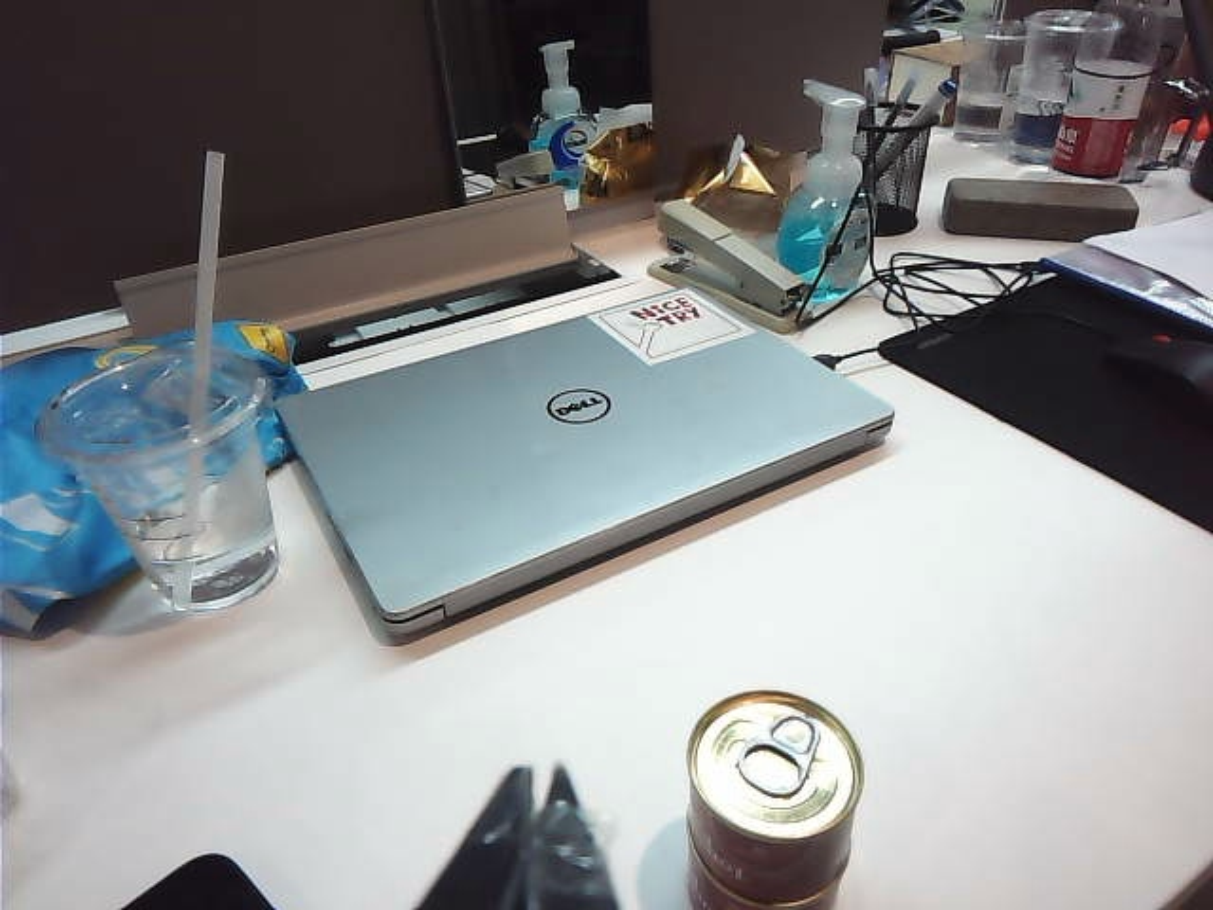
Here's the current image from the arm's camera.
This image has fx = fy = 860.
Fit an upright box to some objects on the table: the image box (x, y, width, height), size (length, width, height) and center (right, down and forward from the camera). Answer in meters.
1. small tin can: [688, 690, 174, 214], [0.053, 0.052, 0.071], [0.053, 0.126, 0.289] m

